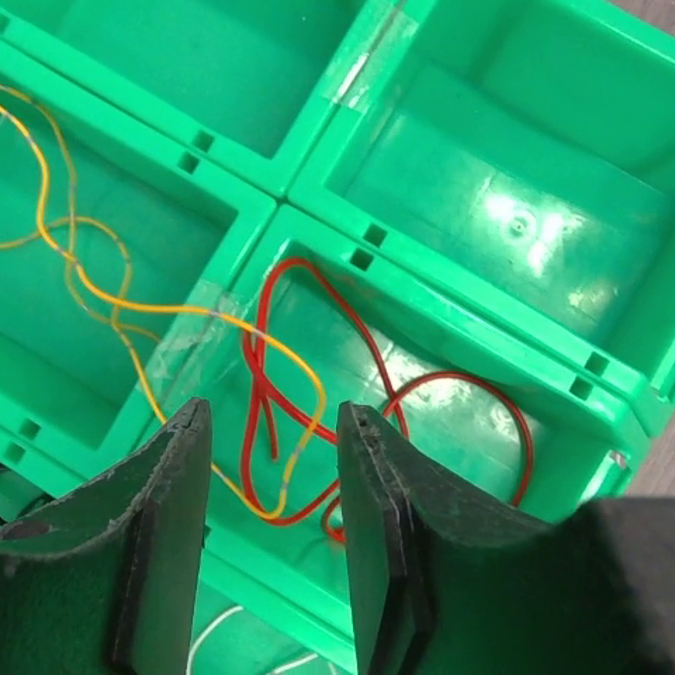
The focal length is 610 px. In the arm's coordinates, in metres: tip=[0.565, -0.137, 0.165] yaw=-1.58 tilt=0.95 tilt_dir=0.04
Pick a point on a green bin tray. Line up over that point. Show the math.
Green bin tray: at (556, 161)
Going straight down, the gripper lands at: (306, 399)
Offset right in the image ≈ 0.121 m
Offset up in the image ≈ 0.114 m
Image right, in the arm's axes = (cos(yaw), sin(yaw)) = (cos(-1.58), sin(-1.58)) = (-0.009, -1.000)
Image up, in the arm's axes = (-sin(yaw), cos(yaw)) = (1.000, -0.009)
Move = offset right × image right + offset up × image up = 0.121 × (-0.009, -1.000) + 0.114 × (1.000, -0.009) = (0.113, -0.122) m
New position = tip + move = (0.565, -0.137) + (0.113, -0.122) = (0.678, -0.259) m
Distance to move = √(0.113² + (-0.122)²) = 0.166 m
Lined up already (within 0.02 m)? 0.166 ≥ 0.02, so no
